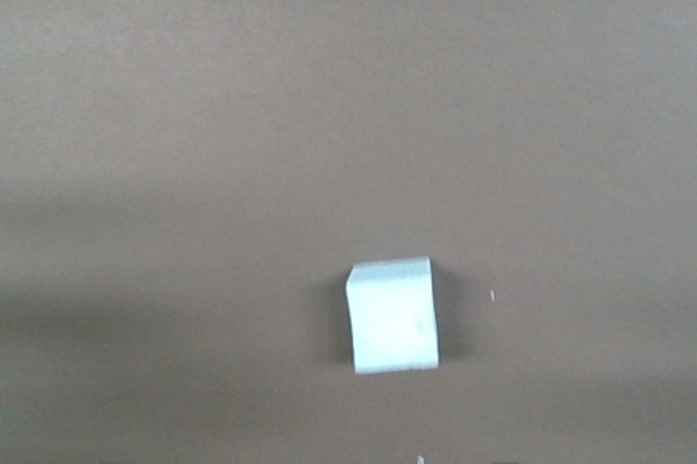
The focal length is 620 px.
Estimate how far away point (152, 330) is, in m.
0.501
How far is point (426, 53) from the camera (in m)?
0.435
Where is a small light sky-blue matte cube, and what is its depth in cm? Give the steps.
Location: (392, 317)
Edge pixels: (351, 319), (433, 312)
Apparent span = sqrt((433 - 351)**2 + (319 - 312)**2) = 82 px
Physical span ~ 5.6 cm
Depth = focal length * physical span / apparent span = 620 * 5.6 / 82 = 42.3 cm
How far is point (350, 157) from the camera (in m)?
0.456
